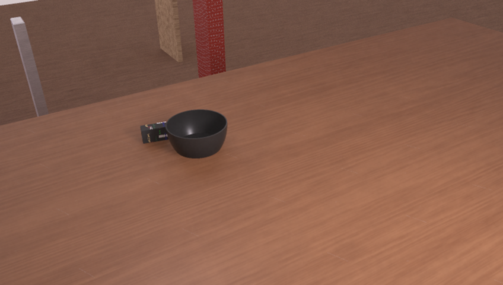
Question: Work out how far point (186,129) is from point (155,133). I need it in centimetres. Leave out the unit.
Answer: 7.3

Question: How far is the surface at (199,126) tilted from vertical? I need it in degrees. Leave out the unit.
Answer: 20

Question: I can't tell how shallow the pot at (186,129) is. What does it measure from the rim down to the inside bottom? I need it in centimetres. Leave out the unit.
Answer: 5.4

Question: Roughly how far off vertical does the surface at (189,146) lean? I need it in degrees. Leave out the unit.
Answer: 10

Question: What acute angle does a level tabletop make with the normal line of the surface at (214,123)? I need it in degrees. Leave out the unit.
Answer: 14

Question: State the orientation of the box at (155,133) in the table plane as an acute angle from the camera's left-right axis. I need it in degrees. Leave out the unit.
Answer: 17

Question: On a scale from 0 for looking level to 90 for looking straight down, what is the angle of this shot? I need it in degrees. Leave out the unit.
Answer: 31

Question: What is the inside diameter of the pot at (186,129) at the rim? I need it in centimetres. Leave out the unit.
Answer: 12.9

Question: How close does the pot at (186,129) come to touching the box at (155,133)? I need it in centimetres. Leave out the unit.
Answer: 1.1

